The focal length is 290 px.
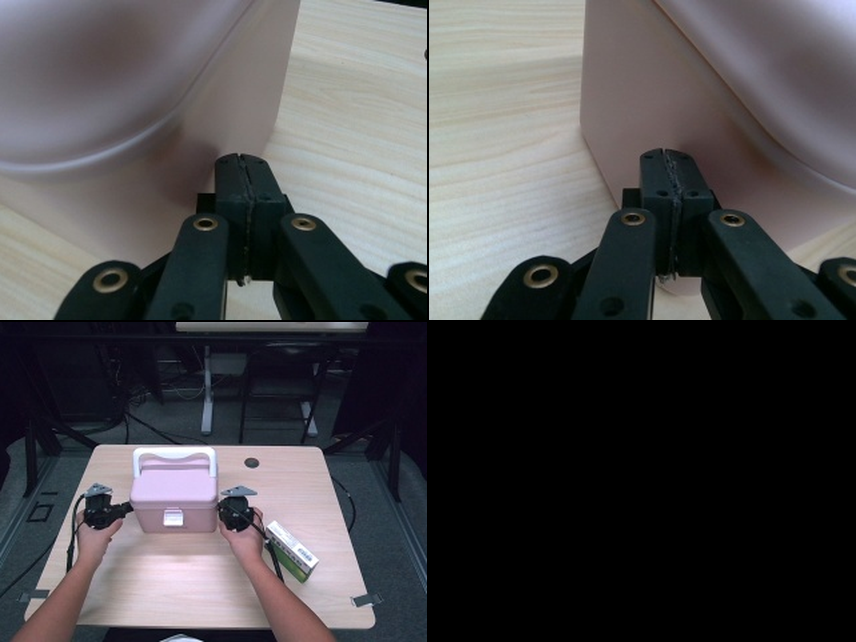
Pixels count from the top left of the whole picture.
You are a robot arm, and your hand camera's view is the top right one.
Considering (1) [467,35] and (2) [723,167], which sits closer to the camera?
(2) [723,167]

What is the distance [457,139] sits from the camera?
7.52 inches

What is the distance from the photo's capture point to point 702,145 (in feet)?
0.30

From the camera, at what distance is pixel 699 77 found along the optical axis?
82 mm

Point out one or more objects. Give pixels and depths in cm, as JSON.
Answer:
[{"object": "pink wall", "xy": [650, 114], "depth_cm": 11.4}]

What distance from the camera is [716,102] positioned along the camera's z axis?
3.17 inches

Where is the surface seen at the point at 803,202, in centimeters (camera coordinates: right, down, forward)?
(4.2, 1.1, 7.6)

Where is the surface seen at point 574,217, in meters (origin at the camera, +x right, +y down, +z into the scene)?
(-0.041, 0.036, 0.177)

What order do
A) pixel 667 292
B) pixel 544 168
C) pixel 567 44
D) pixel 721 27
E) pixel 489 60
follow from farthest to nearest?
pixel 567 44 → pixel 489 60 → pixel 544 168 → pixel 667 292 → pixel 721 27

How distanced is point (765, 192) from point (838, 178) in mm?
17

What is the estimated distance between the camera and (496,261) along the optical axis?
0.500 feet

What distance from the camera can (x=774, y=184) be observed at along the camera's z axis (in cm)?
7.6

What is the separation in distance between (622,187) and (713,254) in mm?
111

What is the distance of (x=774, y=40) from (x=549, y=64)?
0.753ft

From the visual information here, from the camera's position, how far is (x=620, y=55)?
0.12 m

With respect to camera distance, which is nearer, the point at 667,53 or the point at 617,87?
the point at 667,53

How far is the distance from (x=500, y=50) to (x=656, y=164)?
227mm

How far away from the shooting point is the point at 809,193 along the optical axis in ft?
0.24
